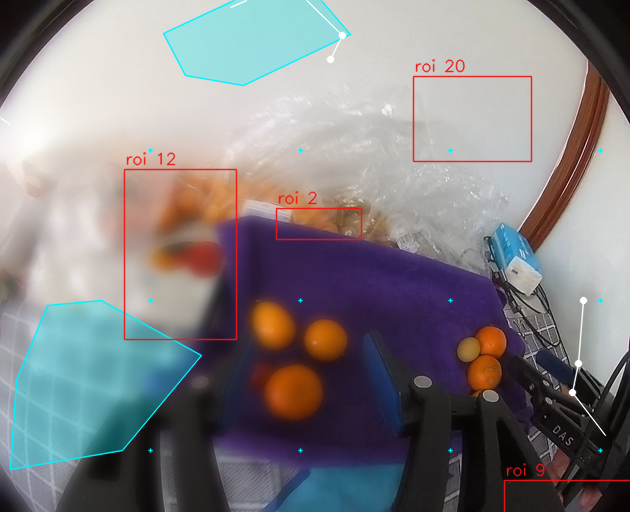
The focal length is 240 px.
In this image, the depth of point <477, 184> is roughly 26.8 centimeters.
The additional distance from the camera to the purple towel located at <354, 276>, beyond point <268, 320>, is 8.3 centimeters.
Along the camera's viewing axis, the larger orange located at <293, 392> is 14.3 centimeters out.
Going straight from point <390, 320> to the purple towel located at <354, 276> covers 6.2 centimeters.
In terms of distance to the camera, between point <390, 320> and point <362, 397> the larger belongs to point <390, 320>.
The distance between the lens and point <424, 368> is 20.4 centimeters.
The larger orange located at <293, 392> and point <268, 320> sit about 5.8 centimeters from each other.
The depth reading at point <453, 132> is 29.1 centimeters.
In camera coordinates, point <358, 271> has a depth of 26.3 centimeters.
